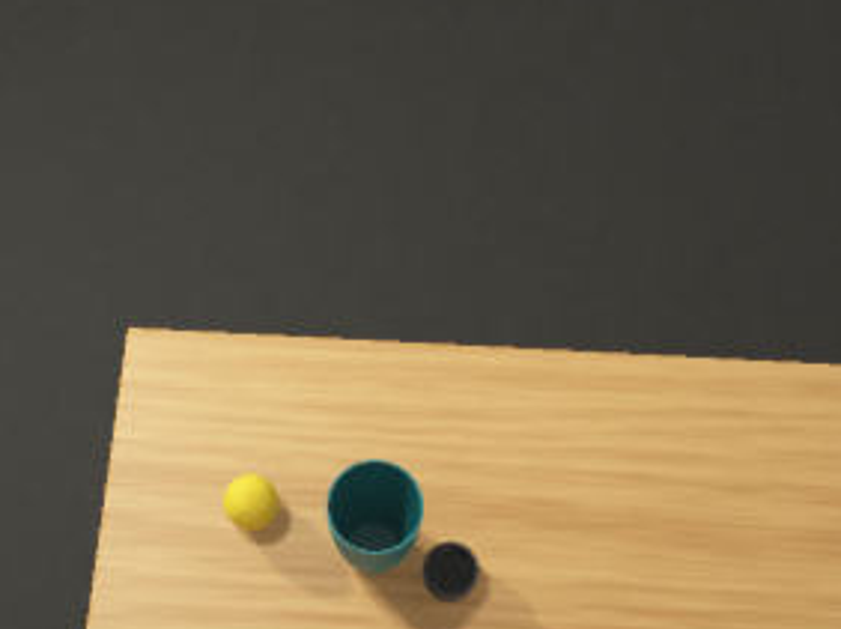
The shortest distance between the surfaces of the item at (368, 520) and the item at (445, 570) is 1.3 cm.
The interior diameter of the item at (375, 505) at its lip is 5.7 cm.
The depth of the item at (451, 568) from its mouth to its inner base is 1.6 cm.
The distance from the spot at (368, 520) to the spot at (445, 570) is 6.2 cm.
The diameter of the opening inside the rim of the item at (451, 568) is 3.2 cm.
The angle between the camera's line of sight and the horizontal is 64°.
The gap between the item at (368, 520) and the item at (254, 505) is 4.3 cm.
